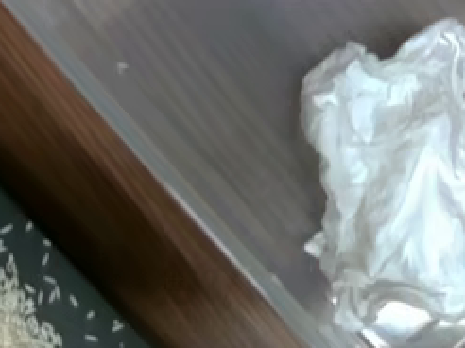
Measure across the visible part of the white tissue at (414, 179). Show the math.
Physical size ≈ 11.5 cm
Edge pixels: (412, 39), (416, 307)
Size in pixels = √((416 - 412)² + (307 - 39)²) = 268 px
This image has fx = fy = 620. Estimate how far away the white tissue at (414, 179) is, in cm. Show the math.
Distance = focal length × physical size / size in pixels = 620 × 11.5 / 268 = 26.6 cm
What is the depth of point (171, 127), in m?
0.304
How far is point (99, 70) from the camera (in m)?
0.299
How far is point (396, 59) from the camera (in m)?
0.257
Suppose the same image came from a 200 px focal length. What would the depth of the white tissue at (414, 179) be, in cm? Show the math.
Distance = focal length × physical size / size in pixels = 200 × 11.5 / 268 = 8.6 cm
